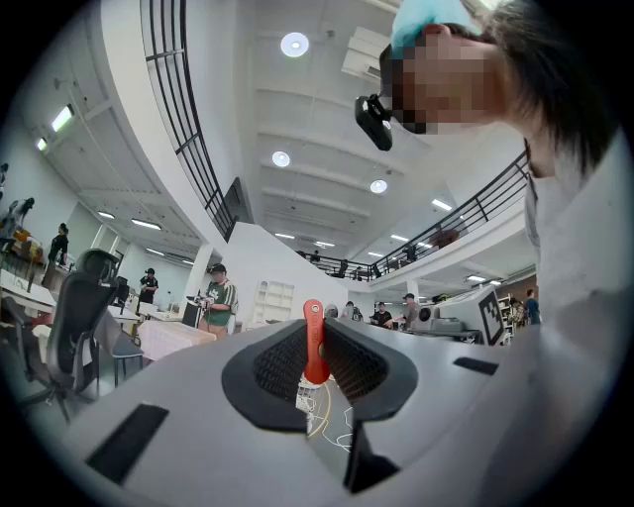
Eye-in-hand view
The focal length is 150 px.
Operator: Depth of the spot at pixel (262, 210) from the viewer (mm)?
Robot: 6414
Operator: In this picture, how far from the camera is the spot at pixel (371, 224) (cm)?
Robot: 670.8
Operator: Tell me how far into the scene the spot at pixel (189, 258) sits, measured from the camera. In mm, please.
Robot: 4310
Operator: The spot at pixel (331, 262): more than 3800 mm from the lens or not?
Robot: yes
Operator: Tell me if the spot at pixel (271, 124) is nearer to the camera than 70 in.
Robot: no
